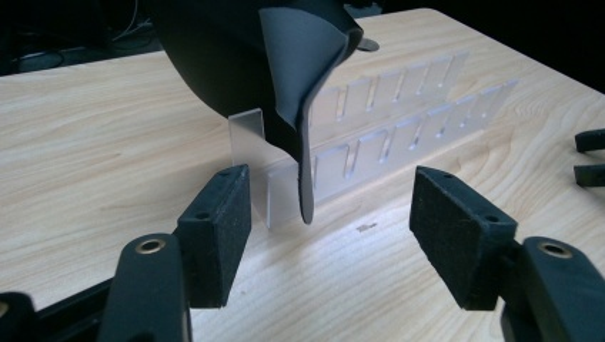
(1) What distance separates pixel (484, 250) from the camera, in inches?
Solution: 2.9 inches.
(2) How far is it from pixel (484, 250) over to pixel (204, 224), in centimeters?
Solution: 6.6 centimeters.
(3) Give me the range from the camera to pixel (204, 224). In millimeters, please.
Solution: 73 millimeters.
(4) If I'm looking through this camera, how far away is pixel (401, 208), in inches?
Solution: 12.9 inches.
